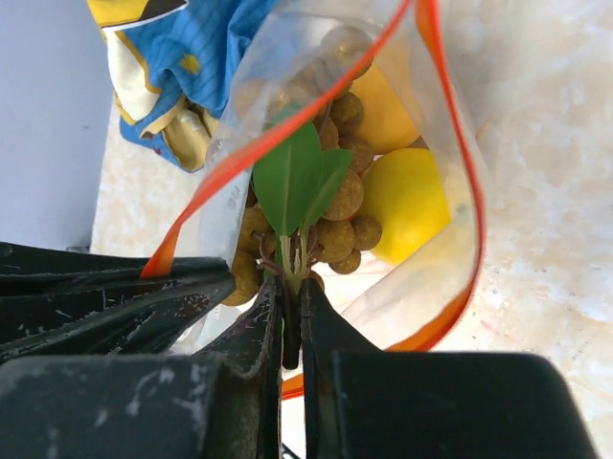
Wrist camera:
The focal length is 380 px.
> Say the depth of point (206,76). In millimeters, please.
roughly 355mm
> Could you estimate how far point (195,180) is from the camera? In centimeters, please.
roughly 44.1cm
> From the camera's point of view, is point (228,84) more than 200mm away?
yes
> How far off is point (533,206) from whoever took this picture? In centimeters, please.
roughly 25.1cm
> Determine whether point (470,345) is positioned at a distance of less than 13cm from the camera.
no
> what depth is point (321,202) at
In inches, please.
roughly 5.8in
